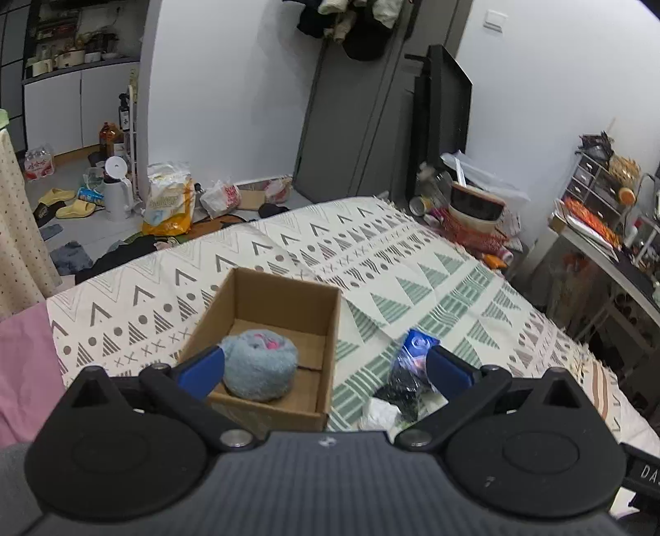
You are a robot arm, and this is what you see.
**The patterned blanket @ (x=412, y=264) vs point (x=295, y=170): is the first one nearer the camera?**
Yes

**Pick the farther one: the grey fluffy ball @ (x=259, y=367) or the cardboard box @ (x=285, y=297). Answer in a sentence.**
The cardboard box is the farther one.

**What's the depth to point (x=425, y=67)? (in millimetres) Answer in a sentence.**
That's 1026 mm.

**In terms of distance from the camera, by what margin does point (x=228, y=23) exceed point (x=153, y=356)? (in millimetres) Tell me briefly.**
About 592 mm.

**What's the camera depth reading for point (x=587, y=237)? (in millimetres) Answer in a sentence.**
The depth is 510 mm.

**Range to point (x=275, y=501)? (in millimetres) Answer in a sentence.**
Its depth is about 42 mm.

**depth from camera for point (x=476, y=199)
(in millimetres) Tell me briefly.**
Maybe 703 mm.

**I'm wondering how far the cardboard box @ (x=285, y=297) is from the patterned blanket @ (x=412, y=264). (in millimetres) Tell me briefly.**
Roughly 340 mm in a straight line.

